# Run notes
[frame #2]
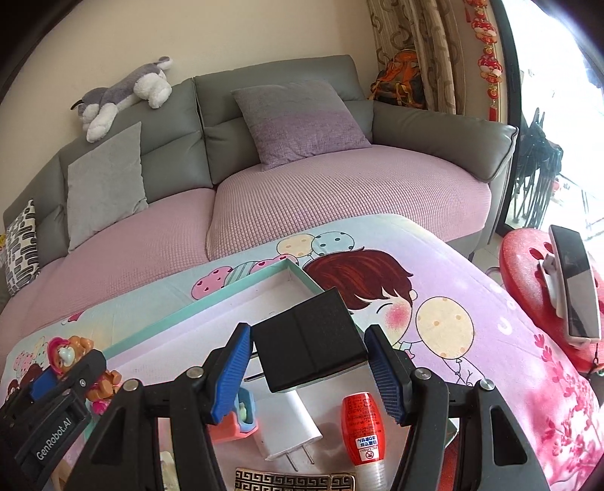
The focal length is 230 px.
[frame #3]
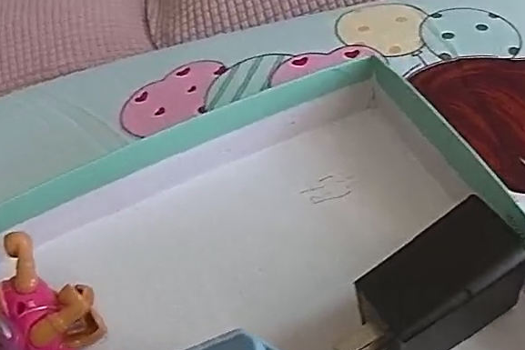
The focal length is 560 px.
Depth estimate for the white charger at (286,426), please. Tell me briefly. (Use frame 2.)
About 122 millimeters from the camera.
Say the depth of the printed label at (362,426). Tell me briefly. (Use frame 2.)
Roughly 122 millimeters from the viewpoint.
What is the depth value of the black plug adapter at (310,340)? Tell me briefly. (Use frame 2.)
Maybe 104 millimeters.
